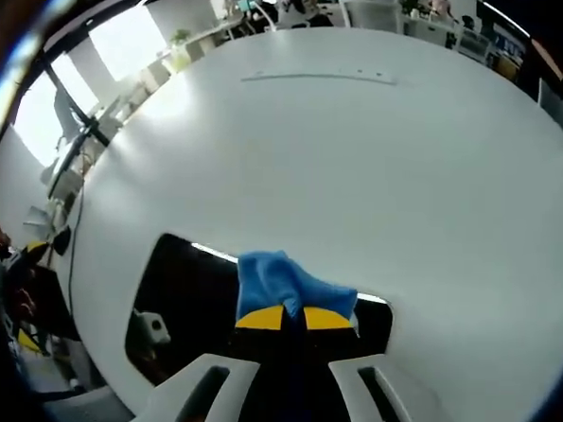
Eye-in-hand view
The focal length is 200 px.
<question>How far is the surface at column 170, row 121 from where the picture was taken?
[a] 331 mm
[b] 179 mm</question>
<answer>a</answer>
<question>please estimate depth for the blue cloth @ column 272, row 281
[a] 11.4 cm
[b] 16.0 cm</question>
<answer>a</answer>
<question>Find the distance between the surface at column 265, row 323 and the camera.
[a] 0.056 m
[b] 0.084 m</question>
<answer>b</answer>
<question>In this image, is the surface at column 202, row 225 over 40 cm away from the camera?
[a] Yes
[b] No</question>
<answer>b</answer>
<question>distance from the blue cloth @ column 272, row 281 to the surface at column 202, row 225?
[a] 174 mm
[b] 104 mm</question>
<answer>b</answer>
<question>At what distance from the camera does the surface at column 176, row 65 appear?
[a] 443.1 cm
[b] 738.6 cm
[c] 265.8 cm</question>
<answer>c</answer>
